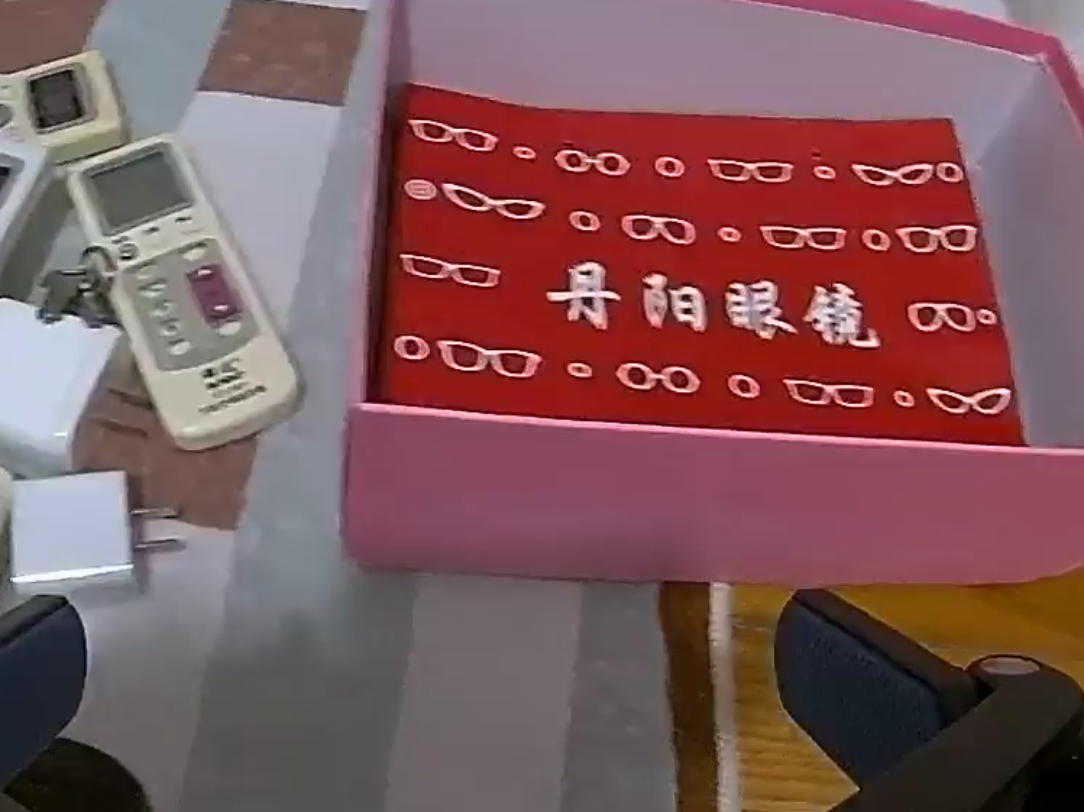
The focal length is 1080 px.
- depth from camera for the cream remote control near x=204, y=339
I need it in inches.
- 15.0in
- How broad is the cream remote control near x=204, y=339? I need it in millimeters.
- 50mm
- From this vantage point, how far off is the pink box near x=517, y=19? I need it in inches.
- 15.6in
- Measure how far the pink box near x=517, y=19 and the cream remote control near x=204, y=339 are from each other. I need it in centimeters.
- 16.7cm
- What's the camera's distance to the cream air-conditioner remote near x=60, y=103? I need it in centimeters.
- 44.4cm
